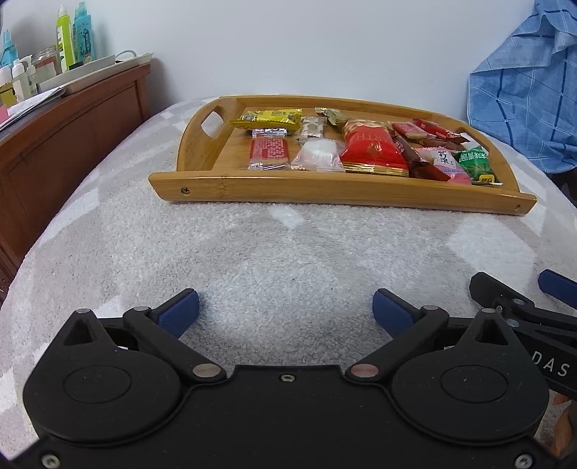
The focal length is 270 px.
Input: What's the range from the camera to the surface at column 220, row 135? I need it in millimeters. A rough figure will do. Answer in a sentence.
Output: The surface at column 220, row 135 is at a depth of 281 mm.
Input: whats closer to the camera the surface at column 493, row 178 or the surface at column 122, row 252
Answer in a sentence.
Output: Of the surface at column 493, row 178 and the surface at column 122, row 252, nearest the camera position is the surface at column 122, row 252.
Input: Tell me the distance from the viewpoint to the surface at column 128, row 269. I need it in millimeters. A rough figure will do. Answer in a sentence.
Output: From the lens, the surface at column 128, row 269 is about 170 mm away.
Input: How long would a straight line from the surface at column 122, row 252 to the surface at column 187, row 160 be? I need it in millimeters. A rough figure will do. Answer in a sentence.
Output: The actual distance between the surface at column 122, row 252 and the surface at column 187, row 160 is close to 95 mm.
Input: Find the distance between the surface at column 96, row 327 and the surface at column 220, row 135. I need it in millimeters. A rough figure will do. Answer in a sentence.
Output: The surface at column 96, row 327 and the surface at column 220, row 135 are 252 mm apart.
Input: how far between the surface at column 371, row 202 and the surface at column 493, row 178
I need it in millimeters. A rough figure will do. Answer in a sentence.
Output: The real-world distance between the surface at column 371, row 202 and the surface at column 493, row 178 is approximately 151 mm.
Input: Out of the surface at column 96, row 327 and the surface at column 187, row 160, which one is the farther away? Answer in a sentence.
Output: Measured from the camera, the farther of the surface at column 96, row 327 and the surface at column 187, row 160 is the surface at column 187, row 160.
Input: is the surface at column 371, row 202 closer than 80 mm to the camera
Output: Nope.
